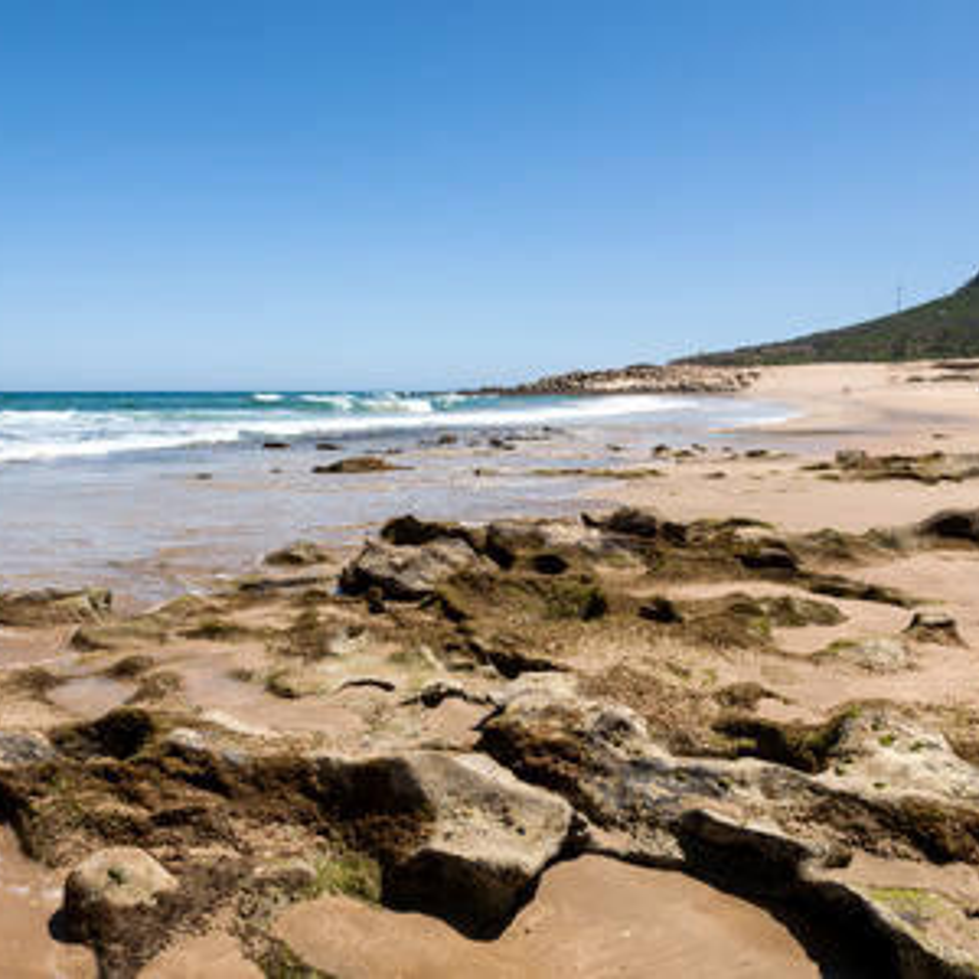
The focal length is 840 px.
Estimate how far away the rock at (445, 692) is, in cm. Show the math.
Endpoints: (403, 701), (469, 692)
True size ≈ 37.0 cm
Size in pixels = √((469 − 403)² + (701 − 692)²) = 67 px
Depth = focal length × true size ÷ size in pixels = 840 × 37.0 ÷ 67 = 463.9 cm
